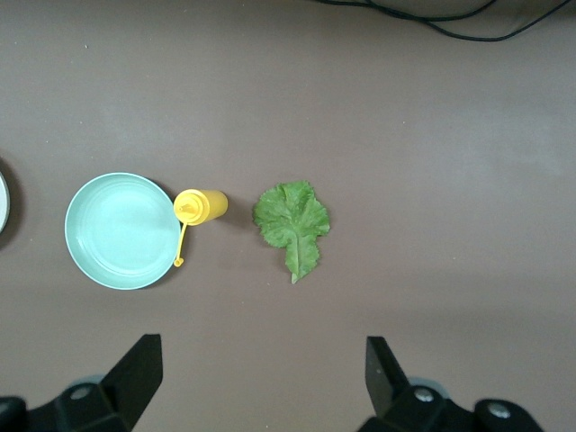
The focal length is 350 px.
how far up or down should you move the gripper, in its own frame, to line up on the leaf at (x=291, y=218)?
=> up: 10 mm
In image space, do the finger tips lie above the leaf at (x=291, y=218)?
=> no
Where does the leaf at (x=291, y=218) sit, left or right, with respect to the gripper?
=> right
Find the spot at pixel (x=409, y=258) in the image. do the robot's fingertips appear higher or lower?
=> lower
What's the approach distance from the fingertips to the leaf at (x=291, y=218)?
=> roughly 422 mm
